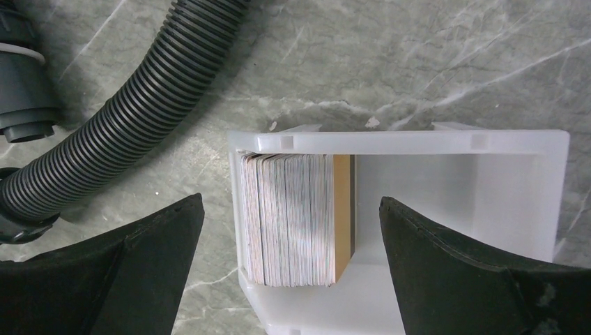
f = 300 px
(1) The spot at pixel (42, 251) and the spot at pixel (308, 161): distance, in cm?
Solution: 32.2
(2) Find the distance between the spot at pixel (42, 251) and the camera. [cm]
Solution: 31.3
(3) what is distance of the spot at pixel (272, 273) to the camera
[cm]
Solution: 19.6
